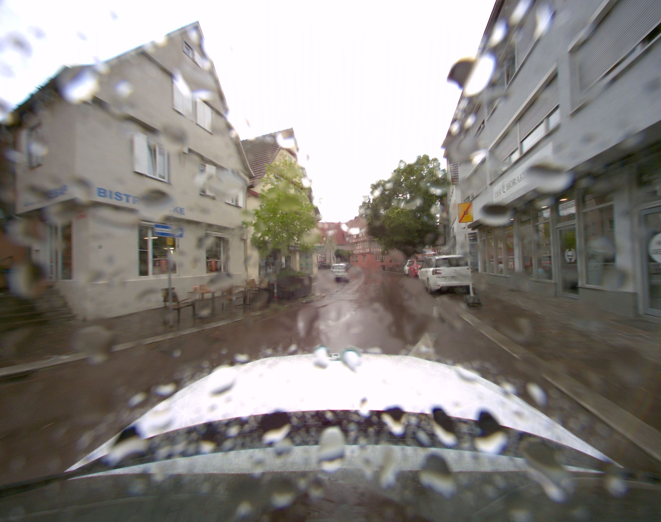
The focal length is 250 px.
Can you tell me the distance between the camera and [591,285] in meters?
6.40

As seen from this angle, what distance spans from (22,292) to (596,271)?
16.3m

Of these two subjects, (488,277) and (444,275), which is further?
(488,277)

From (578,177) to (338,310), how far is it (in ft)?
23.9

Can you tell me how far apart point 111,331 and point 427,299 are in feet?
34.4

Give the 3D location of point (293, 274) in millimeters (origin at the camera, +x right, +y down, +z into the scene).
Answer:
(-1837, 645, 10996)

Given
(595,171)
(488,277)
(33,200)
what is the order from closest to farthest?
(595,171)
(33,200)
(488,277)

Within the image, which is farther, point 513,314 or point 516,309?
point 516,309

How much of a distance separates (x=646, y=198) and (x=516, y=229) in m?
5.18

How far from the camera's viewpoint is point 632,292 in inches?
209

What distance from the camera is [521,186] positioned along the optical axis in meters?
7.79

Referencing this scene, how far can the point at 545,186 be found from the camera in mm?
7011

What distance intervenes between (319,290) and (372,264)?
36003 millimetres

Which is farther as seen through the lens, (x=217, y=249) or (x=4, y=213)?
(x=217, y=249)

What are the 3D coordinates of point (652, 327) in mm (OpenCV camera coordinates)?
(5780, 1214, 4500)

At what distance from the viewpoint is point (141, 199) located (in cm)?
841

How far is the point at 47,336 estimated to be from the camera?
23.3 feet

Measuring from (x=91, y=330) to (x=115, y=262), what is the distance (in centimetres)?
204

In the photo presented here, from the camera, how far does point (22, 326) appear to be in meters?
6.34

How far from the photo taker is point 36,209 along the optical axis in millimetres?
8021

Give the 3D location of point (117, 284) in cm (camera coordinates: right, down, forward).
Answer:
(-683, 78, 778)

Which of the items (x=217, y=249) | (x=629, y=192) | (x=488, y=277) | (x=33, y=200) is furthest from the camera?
(x=488, y=277)

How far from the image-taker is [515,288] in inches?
402
